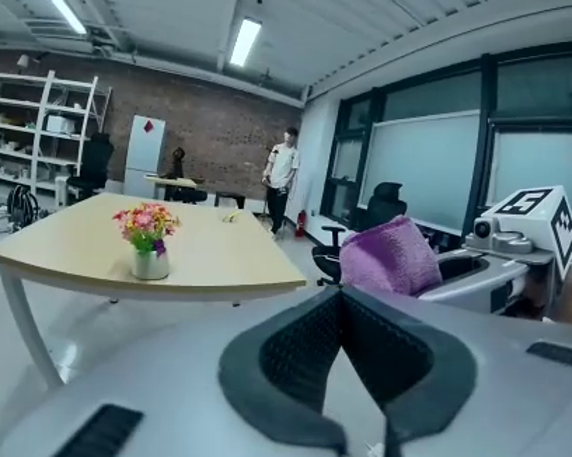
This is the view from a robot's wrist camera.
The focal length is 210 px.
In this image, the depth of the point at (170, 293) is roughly sixty-one centimetres.
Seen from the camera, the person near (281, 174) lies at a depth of three hundred twelve centimetres.
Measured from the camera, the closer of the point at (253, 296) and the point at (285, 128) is the point at (253, 296).
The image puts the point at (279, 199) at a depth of three hundred thirty centimetres.
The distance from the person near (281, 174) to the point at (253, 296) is two hundred sixty-two centimetres.
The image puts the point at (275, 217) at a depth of three hundred forty-four centimetres.
